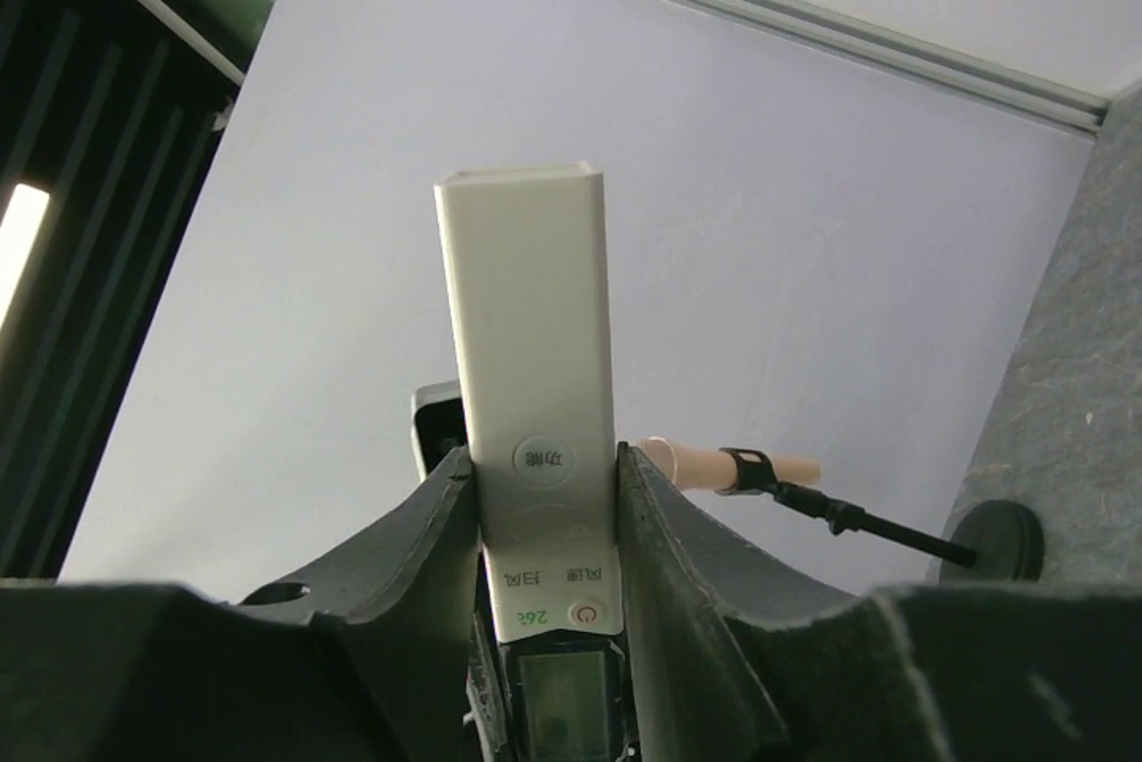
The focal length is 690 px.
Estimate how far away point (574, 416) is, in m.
0.13
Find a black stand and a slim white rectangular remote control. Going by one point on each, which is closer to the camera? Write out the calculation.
Black stand: pixel (995, 548), depth ≈ 55.4 cm
Slim white rectangular remote control: pixel (517, 215), depth ≈ 11.7 cm
Comparison: 11.7 < 55.4
Answer: slim white rectangular remote control
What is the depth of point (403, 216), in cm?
82.1
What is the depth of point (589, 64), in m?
0.80
